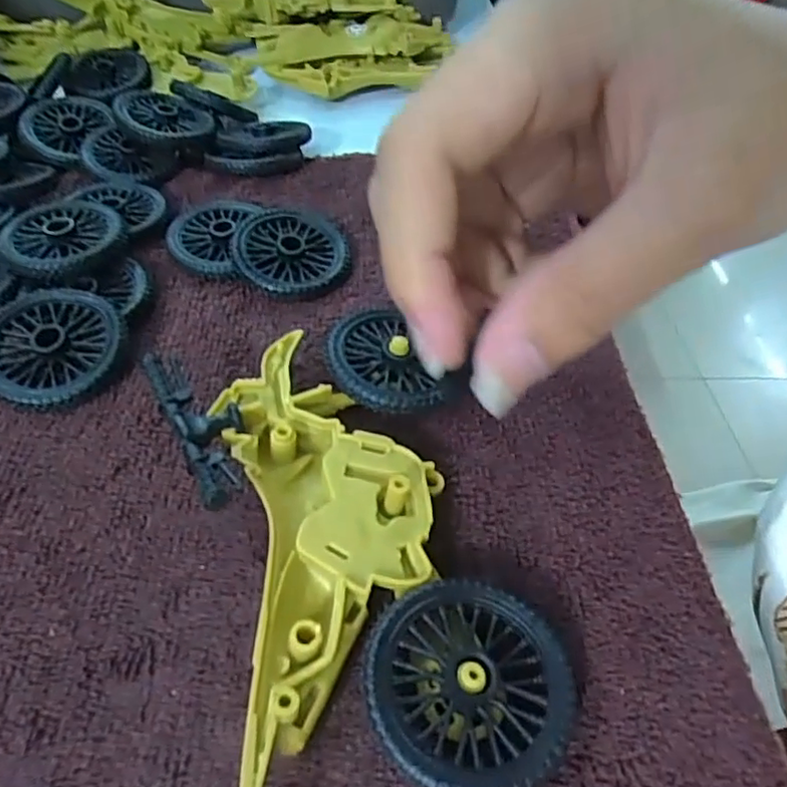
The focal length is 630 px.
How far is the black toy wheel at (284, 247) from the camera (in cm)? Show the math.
Edge pixels: (232, 253), (351, 253)
Actual span ≈ 4.0 cm
Span in the image = 351 − 232 = 119 px
Distance from the camera = focal length × actual span / span in the image = 630 × 4.0 / 119 = 21.2 cm
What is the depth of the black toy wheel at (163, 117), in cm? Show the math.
Edge pixels: (114, 115), (214, 119)
Actual span ≈ 4.0 cm
Span in the image = √((214 − 114)² + (119 − 115)²) = 100 px
Distance from the camera = focal length × actual span / span in the image = 630 × 4.0 / 100 = 25.2 cm
